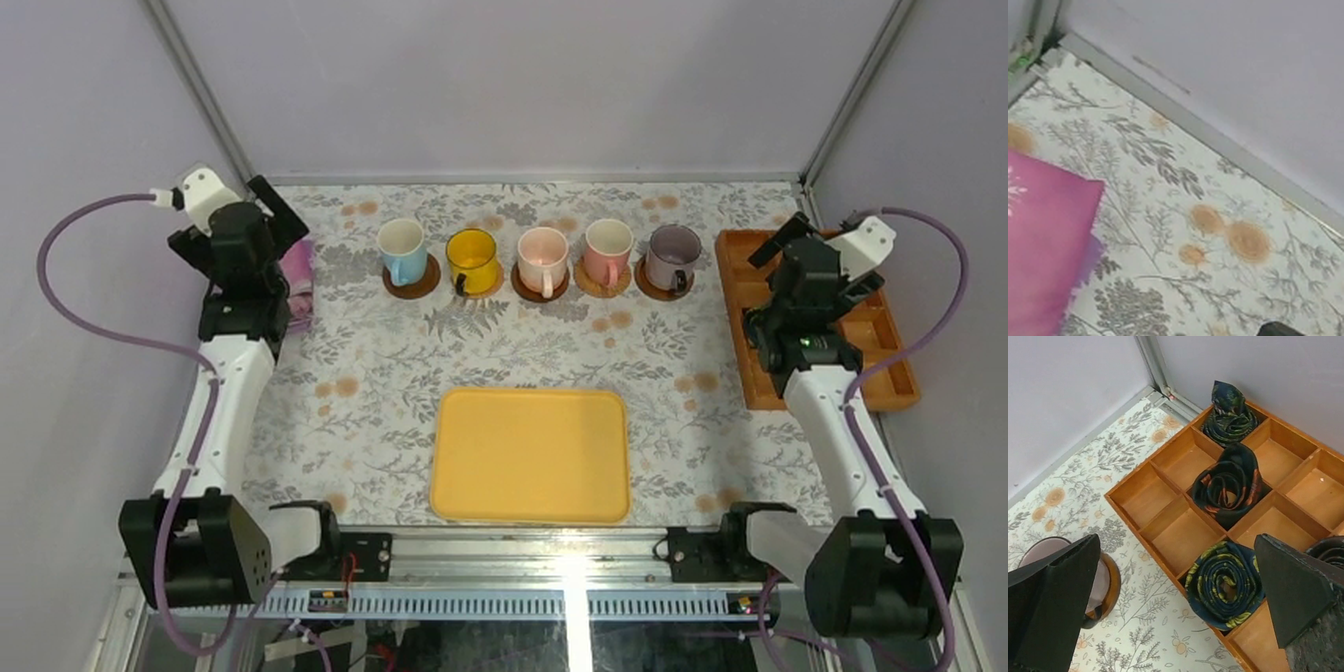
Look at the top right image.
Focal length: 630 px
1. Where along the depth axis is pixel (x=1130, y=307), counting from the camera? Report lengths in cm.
From the lens, pixel (x=1130, y=307) is about 46.5 cm away.
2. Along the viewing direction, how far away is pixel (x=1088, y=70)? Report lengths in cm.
Pixel (x=1088, y=70) is at a depth of 59.0 cm.
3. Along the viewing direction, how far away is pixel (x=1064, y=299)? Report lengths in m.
The estimated depth of pixel (x=1064, y=299) from the camera is 0.423 m.
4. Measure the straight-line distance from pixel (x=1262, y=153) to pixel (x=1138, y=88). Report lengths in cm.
Pixel (x=1138, y=88) lies at a distance from pixel (x=1262, y=153) of about 12.7 cm.
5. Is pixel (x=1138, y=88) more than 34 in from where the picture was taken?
No.
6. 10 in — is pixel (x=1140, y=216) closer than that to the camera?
No.
